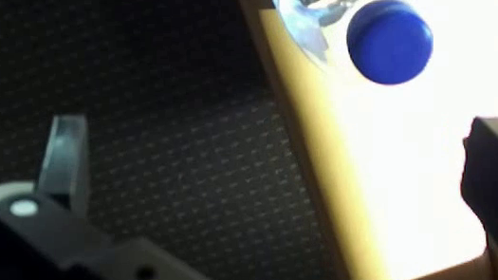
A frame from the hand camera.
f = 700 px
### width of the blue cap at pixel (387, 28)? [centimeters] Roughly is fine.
Around 3 cm across.

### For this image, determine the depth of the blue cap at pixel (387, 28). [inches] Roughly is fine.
It's 10 in away.

